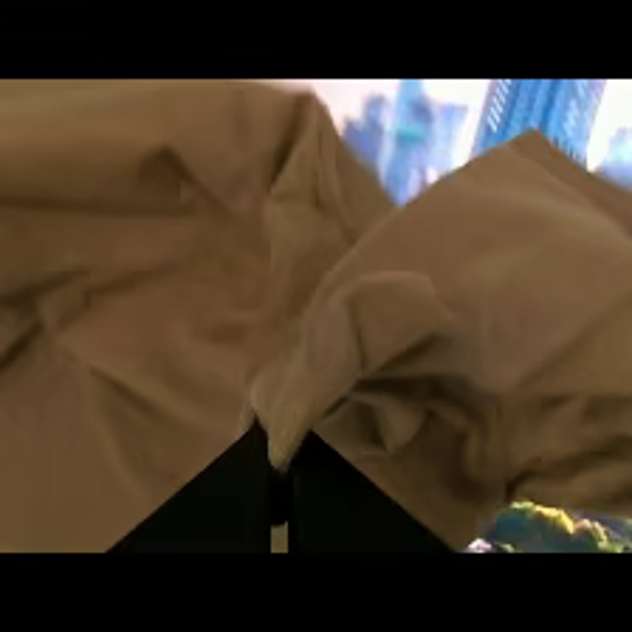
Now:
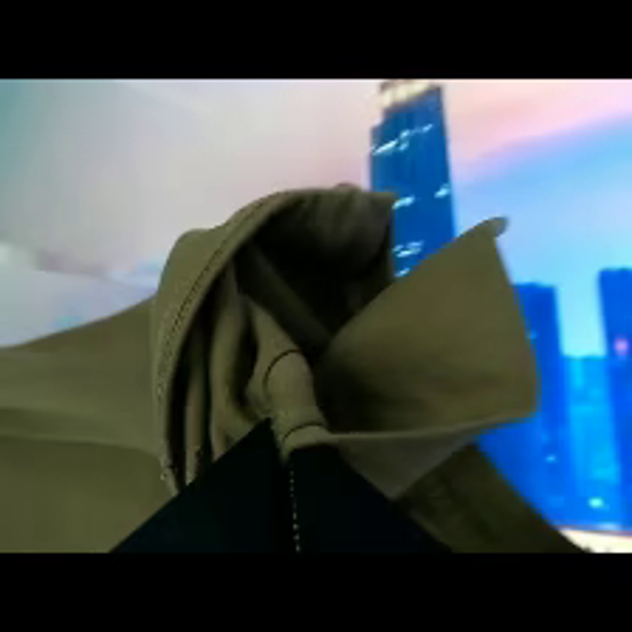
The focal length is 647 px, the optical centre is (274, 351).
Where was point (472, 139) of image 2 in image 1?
out of view
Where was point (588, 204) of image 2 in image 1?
out of view
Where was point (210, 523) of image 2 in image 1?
on the gripper
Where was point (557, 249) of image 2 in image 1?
out of view
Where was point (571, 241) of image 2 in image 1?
out of view
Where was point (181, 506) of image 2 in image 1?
on the gripper
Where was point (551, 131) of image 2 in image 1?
out of view
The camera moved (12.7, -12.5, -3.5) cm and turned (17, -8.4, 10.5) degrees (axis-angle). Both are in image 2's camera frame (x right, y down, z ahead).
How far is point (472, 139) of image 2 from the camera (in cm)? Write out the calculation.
Match in image 1: out of view, so can't triangulate
Estimated depth ≈ 26.7 cm
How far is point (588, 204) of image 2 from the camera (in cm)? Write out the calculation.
Match in image 1: out of view, so can't triangulate
Estimated depth ≈ 23.4 cm
